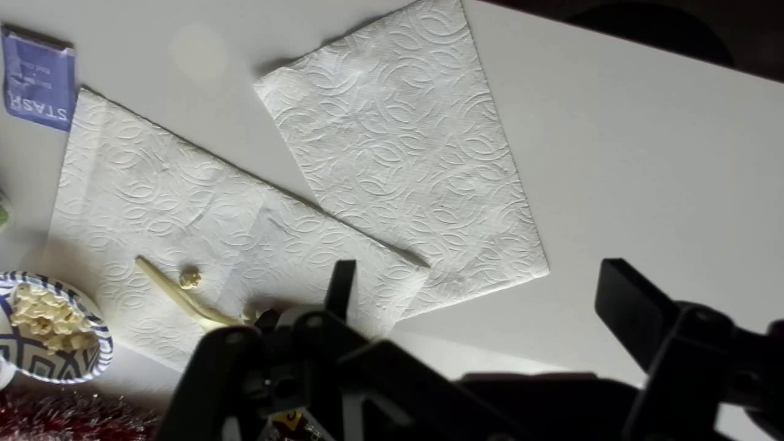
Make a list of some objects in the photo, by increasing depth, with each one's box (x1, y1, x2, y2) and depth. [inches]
- purple tea packet: [2, 28, 76, 131], 15.5 in
- white paper towel: [255, 0, 548, 315], 15.7 in
- white paper towel: [44, 89, 428, 369], 17.3 in
- popcorn: [179, 268, 202, 290], 18.9 in
- yellow plastic spoon: [135, 256, 244, 332], 19.6 in
- patterned bowl: [0, 271, 113, 384], 20.0 in
- popcorn: [10, 284, 97, 354], 20.2 in
- red tinsel garland: [0, 390, 160, 441], 22.0 in

